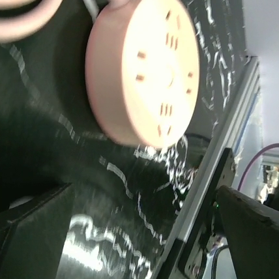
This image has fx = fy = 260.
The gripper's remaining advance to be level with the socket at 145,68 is 2.2 inches.
